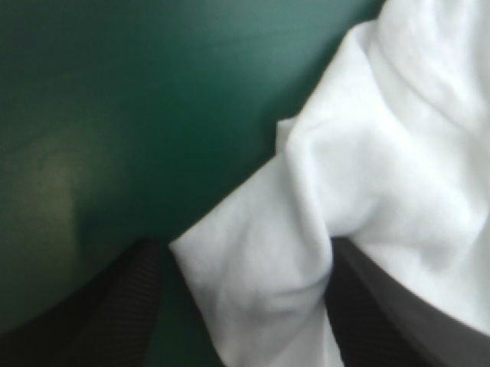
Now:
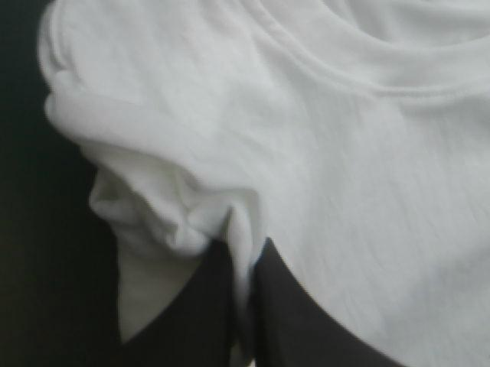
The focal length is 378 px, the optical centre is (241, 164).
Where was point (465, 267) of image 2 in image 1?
out of view
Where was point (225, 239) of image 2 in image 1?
moved
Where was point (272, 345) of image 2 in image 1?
on the gripper
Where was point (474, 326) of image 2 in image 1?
out of view
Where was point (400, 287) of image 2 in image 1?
out of view
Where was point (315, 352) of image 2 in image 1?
on the gripper
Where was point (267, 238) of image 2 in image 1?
moved
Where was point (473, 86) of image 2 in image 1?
out of view
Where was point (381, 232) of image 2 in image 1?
out of view
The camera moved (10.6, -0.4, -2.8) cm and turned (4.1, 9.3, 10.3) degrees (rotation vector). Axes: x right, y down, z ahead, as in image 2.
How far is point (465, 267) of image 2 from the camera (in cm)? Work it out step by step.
Match in image 1: out of view, so can't triangulate
Depth by eye: about 18.8 cm
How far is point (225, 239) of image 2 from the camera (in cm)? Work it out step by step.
Match in image 1: it moved, so can't triangulate
Depth by eye: about 11.1 cm
